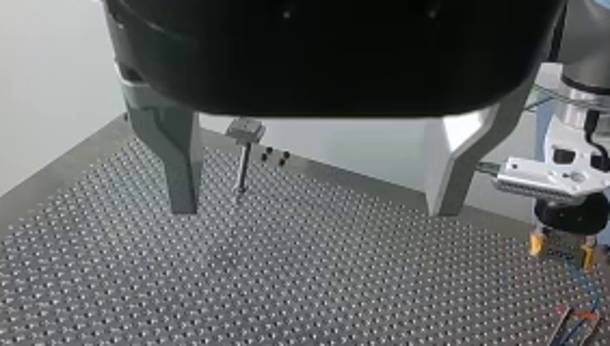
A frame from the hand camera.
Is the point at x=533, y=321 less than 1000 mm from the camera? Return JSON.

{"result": true}

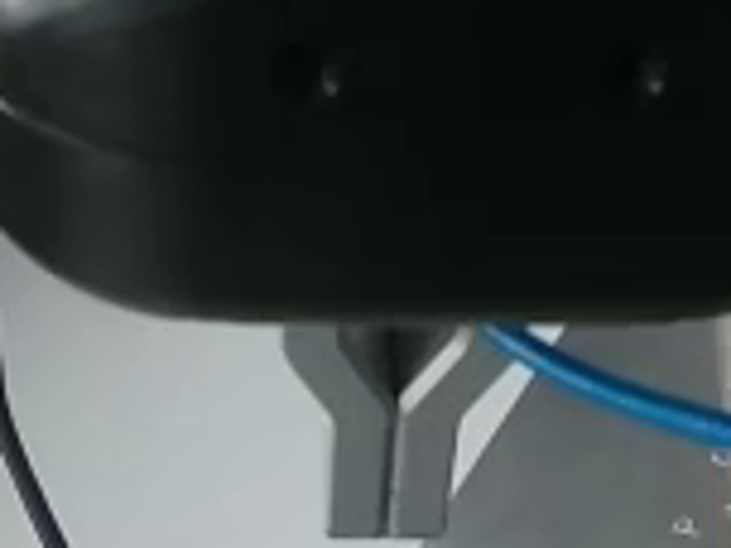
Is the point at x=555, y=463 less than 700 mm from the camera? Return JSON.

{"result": true}

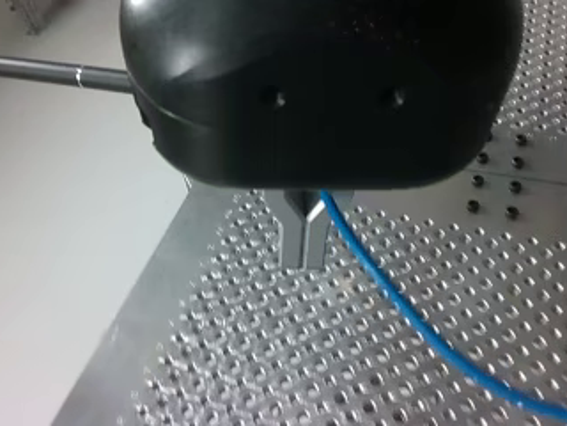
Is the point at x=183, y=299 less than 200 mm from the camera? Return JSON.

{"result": false}

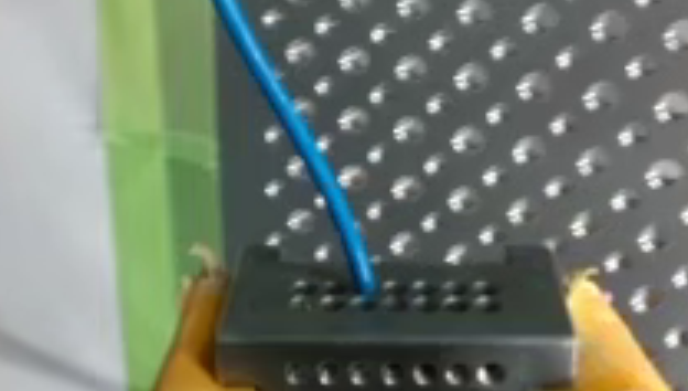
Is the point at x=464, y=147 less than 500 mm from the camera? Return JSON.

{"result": true}

